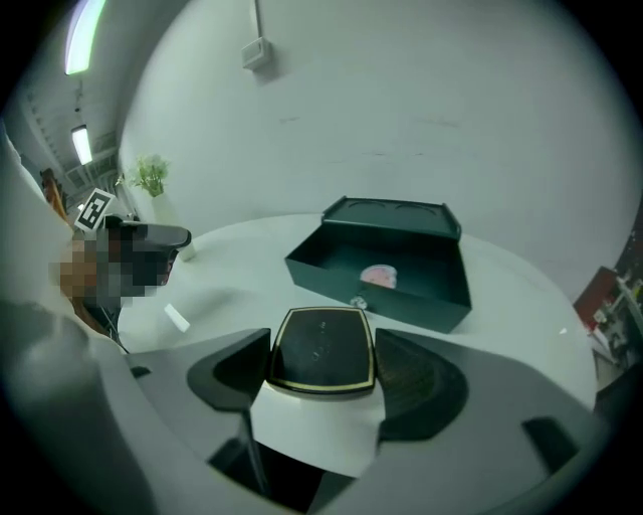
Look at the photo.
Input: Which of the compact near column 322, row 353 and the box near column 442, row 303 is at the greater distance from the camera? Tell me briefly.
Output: I'd go with the box.
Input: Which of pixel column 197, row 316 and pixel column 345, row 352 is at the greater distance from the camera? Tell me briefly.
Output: I'd go with pixel column 197, row 316.
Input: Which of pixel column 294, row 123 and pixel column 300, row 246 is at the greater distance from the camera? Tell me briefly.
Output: I'd go with pixel column 294, row 123.
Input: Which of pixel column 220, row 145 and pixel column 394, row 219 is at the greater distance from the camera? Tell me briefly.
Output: I'd go with pixel column 220, row 145.
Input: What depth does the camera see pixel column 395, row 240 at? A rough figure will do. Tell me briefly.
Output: 10 inches or so.
